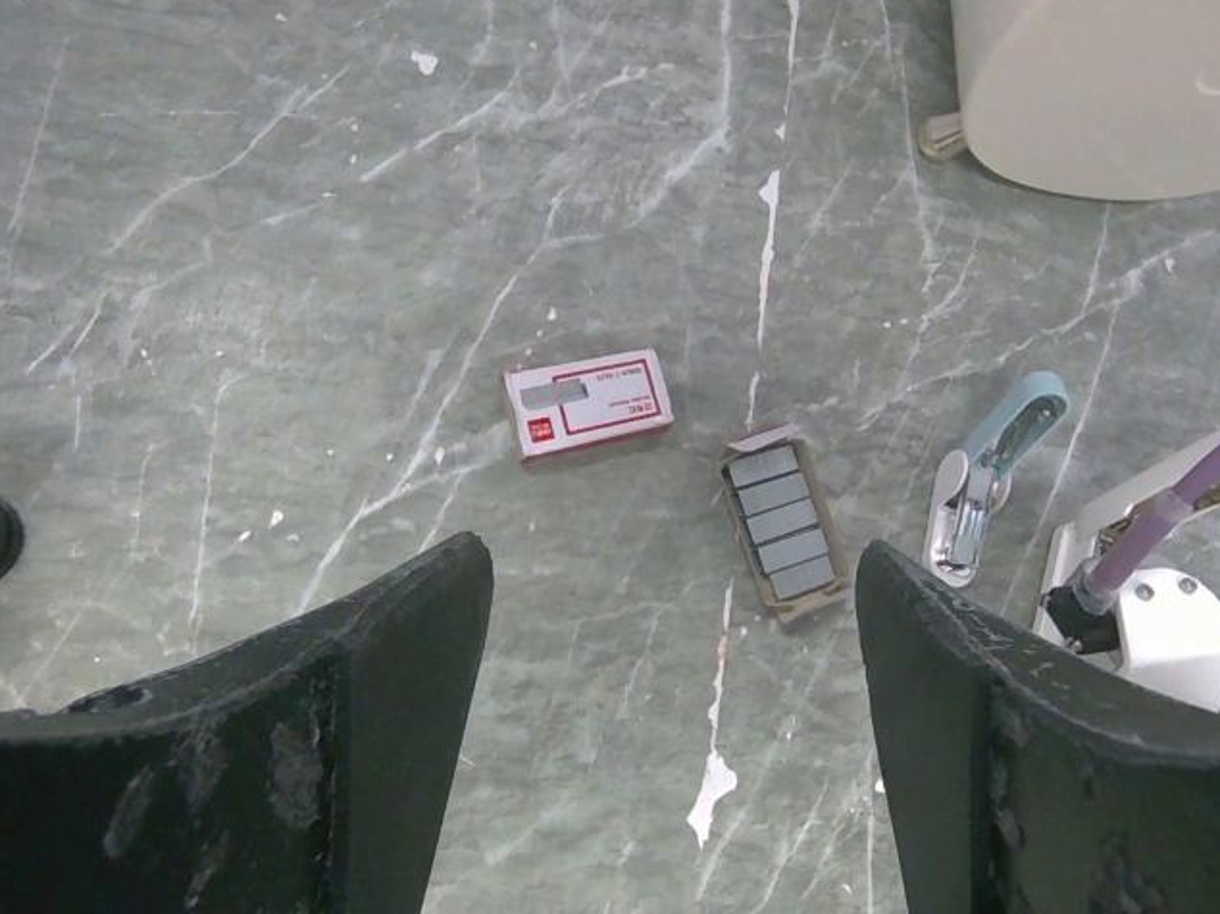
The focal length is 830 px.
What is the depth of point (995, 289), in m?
0.46
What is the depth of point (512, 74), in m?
0.40
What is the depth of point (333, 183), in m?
0.36
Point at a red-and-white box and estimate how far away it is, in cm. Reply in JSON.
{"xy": [584, 403], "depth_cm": 36.2}
